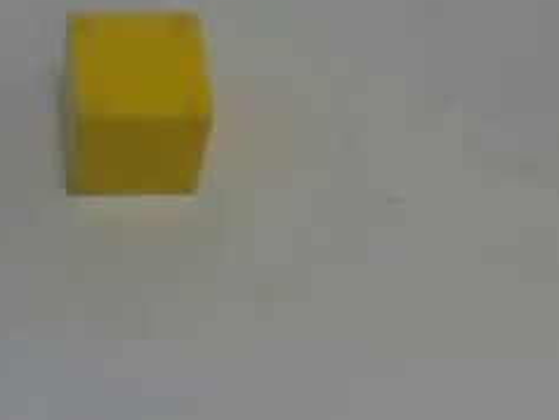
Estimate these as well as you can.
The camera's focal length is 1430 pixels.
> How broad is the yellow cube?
4.2 cm
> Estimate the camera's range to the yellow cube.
41.1 cm
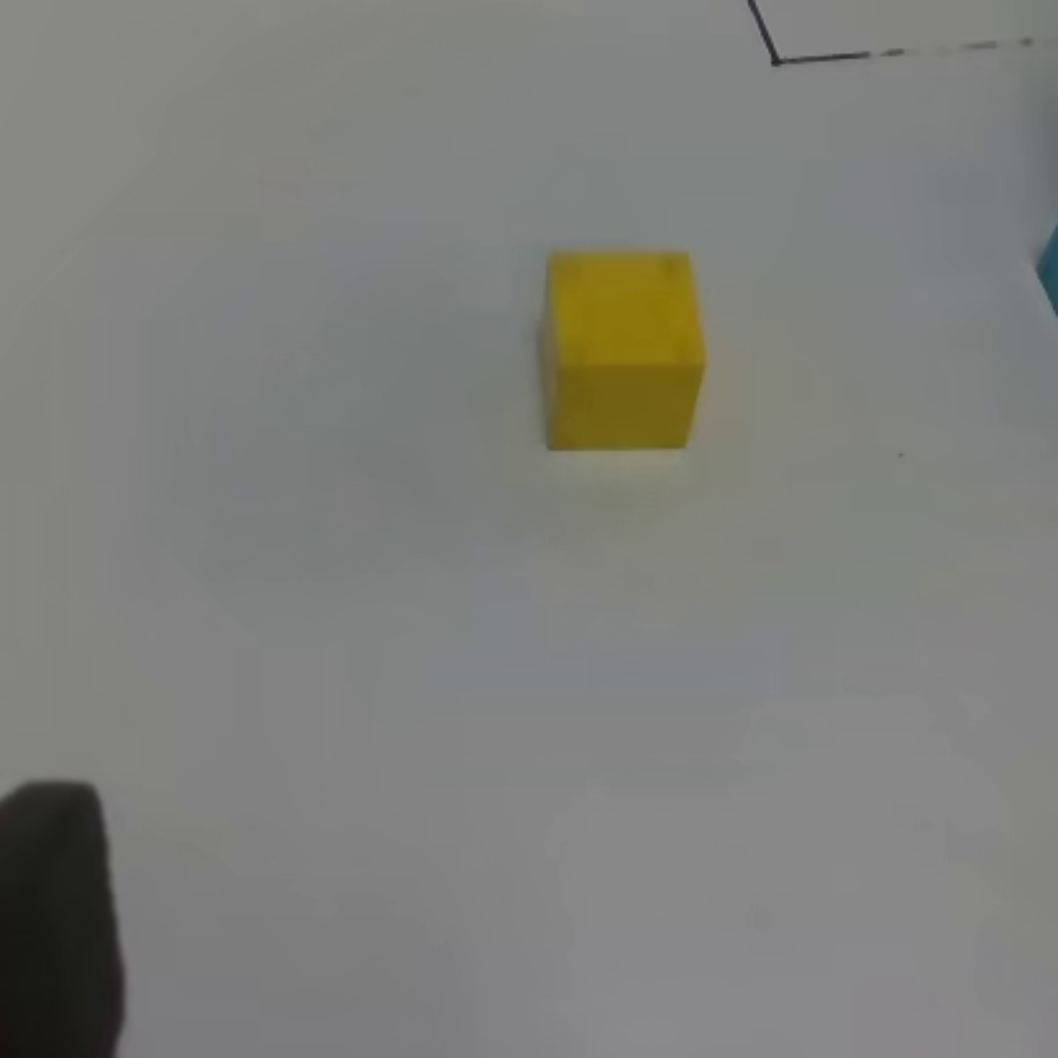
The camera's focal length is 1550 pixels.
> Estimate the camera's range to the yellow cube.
41.2 cm
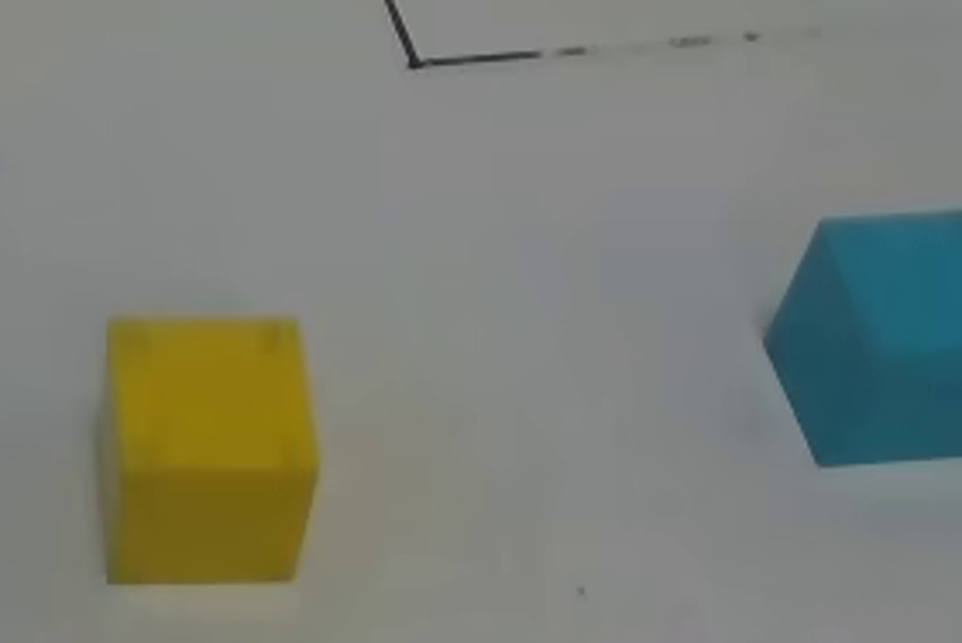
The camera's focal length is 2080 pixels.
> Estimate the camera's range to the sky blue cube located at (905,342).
44.7 cm
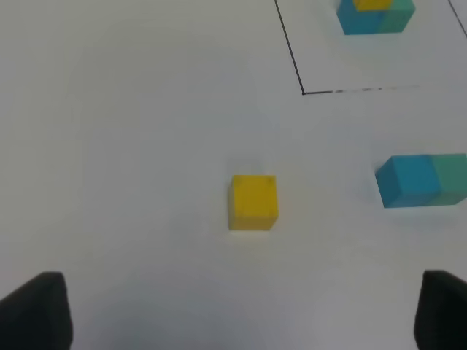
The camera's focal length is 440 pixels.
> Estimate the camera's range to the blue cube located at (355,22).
54.1 cm
